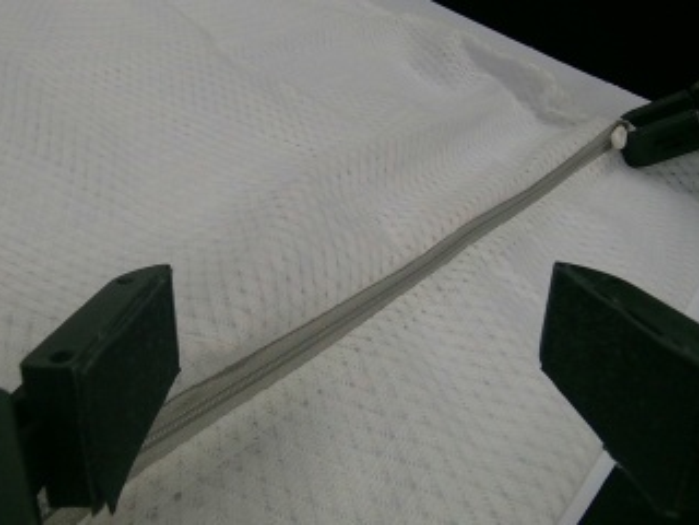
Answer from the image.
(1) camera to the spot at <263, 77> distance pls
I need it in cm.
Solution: 29.6 cm.
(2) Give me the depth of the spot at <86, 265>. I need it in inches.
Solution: 6.6 in.
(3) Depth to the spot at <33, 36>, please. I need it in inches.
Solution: 10.5 in.
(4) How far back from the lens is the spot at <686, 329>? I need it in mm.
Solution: 76 mm.
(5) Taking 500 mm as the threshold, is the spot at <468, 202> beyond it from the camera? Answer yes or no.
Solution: No.
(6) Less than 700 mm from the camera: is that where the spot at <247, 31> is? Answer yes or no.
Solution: Yes.
